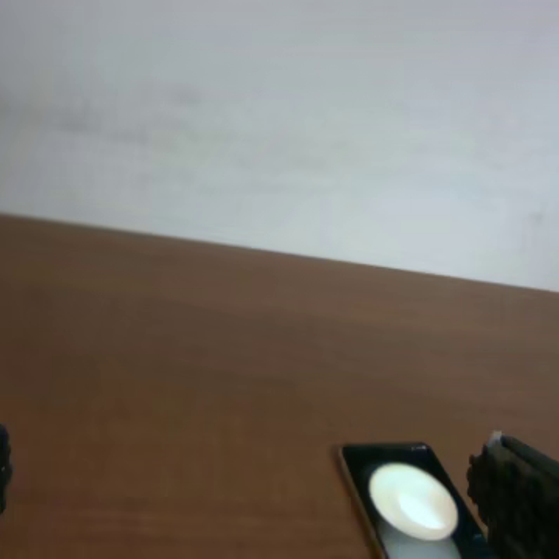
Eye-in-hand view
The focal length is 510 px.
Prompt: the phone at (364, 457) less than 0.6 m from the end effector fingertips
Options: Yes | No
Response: Yes

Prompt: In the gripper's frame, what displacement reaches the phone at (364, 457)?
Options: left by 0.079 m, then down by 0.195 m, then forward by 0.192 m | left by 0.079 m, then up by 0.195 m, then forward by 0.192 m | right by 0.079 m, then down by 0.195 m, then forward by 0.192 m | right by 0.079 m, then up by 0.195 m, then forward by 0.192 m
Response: right by 0.079 m, then down by 0.195 m, then forward by 0.192 m

